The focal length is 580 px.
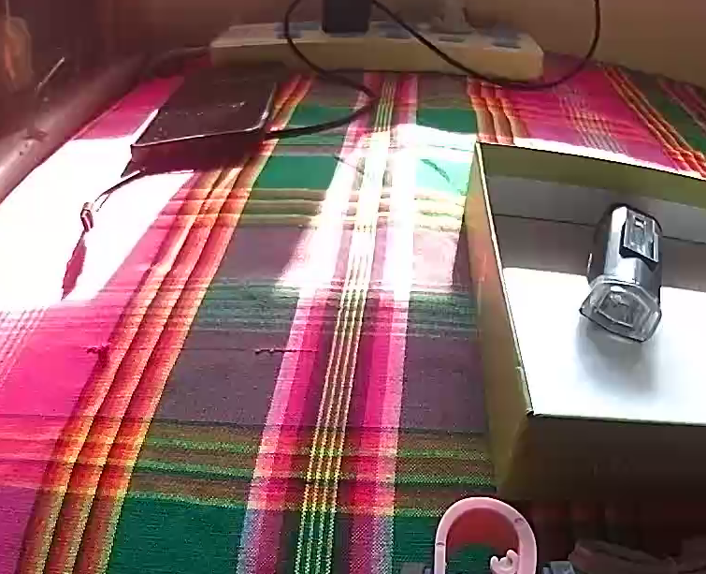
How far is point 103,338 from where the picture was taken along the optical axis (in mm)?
199

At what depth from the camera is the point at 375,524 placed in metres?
0.14

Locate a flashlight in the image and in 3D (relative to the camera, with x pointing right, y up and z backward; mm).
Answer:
(624, 272), at (93, 8, -187)

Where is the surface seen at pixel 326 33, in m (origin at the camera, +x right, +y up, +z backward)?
(-0.030, 0.206, -0.438)

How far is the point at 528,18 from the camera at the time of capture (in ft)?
1.66

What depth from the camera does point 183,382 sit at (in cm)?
18.0

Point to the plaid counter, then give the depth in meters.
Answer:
[109, 407], 0.173 meters

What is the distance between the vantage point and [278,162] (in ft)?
0.98

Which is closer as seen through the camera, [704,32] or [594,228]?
[594,228]

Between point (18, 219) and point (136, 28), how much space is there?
0.34 metres

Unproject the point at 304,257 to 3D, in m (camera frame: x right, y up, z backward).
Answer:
(-0.019, 0.012, -0.230)

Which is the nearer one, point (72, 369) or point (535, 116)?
point (72, 369)

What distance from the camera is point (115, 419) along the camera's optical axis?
0.555 ft

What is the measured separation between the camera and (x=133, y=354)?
7.54 inches

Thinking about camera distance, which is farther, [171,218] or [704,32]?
[704,32]

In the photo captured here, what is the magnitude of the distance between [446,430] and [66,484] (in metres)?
0.12

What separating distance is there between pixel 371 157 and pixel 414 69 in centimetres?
16.7

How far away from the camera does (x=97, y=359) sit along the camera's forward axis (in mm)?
191

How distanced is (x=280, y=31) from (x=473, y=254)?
1.088 feet
